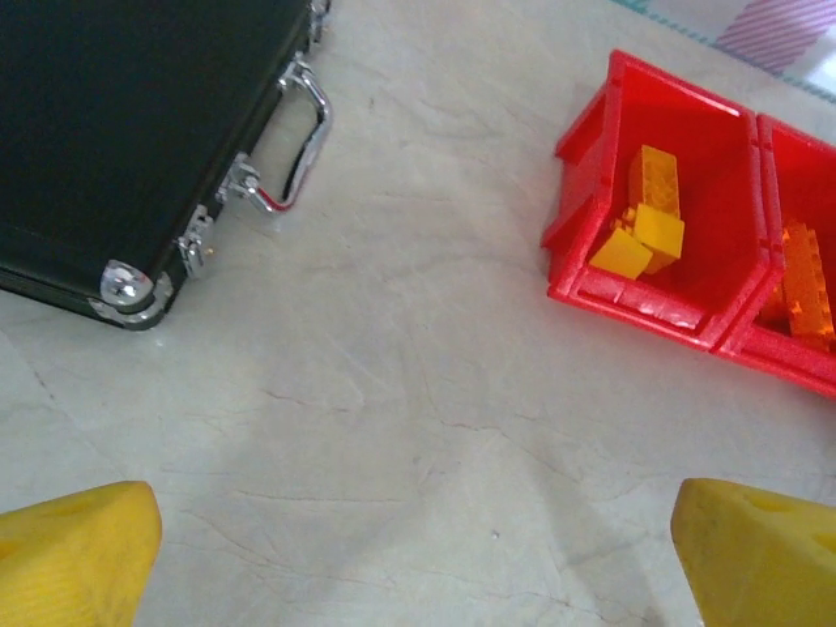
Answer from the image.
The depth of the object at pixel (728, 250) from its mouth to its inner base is 2.9 inches.
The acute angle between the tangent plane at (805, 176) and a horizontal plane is 87 deg.
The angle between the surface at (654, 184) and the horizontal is 2 deg.
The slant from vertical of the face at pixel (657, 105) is 3 deg.
